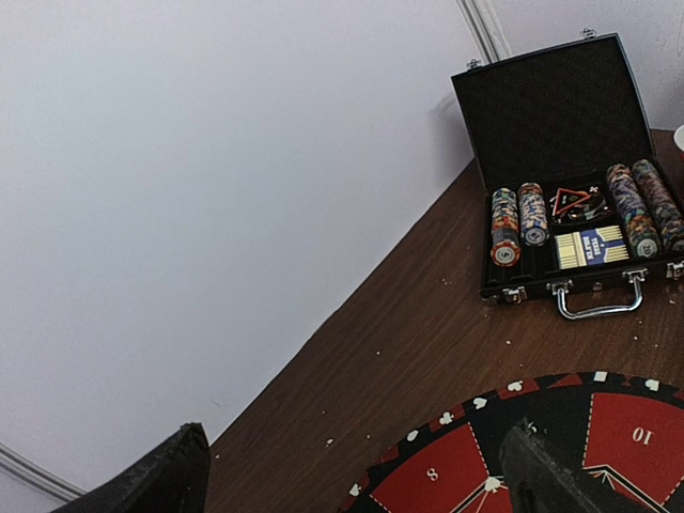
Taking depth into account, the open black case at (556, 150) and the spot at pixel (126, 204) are 624 mm apart.
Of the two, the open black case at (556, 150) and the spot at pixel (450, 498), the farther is the open black case at (556, 150).
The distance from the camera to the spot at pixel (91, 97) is 336 mm.
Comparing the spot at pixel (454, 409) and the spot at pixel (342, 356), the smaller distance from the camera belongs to the spot at pixel (454, 409).
